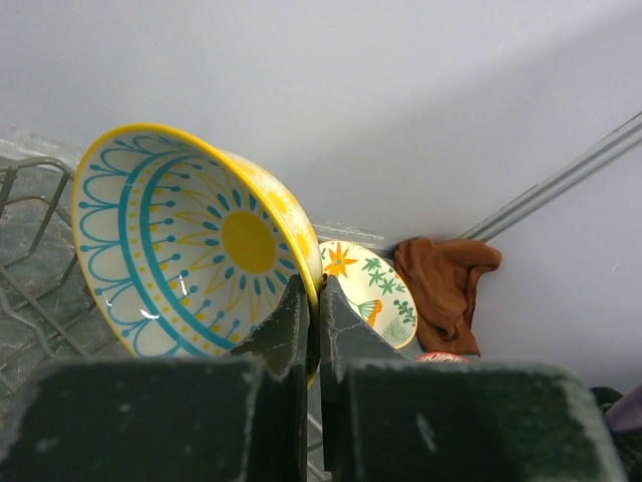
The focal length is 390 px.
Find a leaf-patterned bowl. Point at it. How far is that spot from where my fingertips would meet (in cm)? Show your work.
Where the fingertips would meet: pixel (316, 286), depth ≈ 14.9 cm
Leaf-patterned bowl: pixel (377, 295), depth ≈ 40.9 cm
Ahead = object depth − fingertip depth = 40.9 − 14.9 = 26.0 cm
Right of the fingertips ≈ 6.1 cm
Down from the fingertips ≈ 3.9 cm
Straight-line distance = √(ahead² + right² + down²) = √(26.0² + 6.1² + 3.9²) = 27.0 cm
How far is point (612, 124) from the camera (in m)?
0.585
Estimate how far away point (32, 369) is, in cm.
24.6
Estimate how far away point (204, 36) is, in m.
0.290
